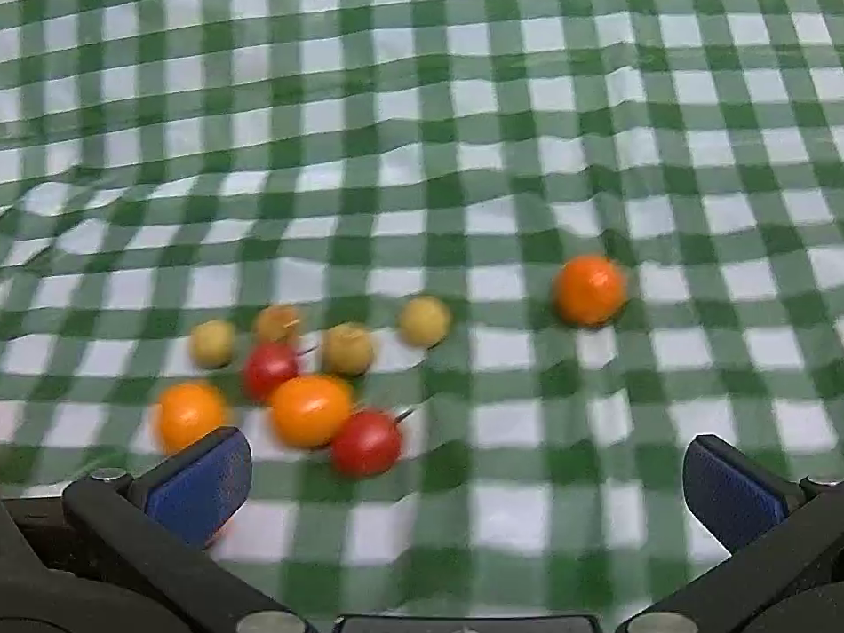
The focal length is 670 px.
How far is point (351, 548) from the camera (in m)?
0.266
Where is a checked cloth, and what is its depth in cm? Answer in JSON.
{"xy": [339, 3], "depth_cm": 51.7}
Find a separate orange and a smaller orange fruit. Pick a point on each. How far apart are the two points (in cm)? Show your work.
Separate orange: pixel (309, 408), depth: about 30.2 cm
Smaller orange fruit: pixel (591, 292), depth: about 36.4 cm
Difference across the image: about 15.2 cm
Depth difference = 36.4 - 30.2 = 6.2 cm
Distance = sqrt(difference across the image^2 + depth difference^2) = sqrt(15.2^2 + 6.2^2) = 16.4 cm
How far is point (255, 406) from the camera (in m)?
0.331
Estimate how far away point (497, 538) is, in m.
0.255
